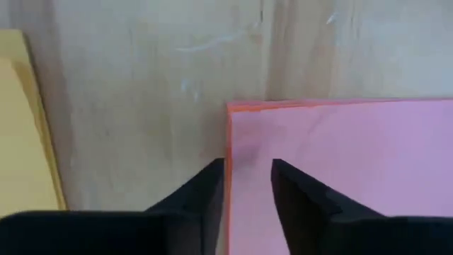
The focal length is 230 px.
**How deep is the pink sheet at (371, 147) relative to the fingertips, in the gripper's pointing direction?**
The pink sheet at (371, 147) lies ahead of the gripper tips, along the gripper axis, by 0.030 meters.

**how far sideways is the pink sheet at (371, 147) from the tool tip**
The arm's lateral step to align the jaws with the pink sheet at (371, 147) is 0.077 meters to the right.

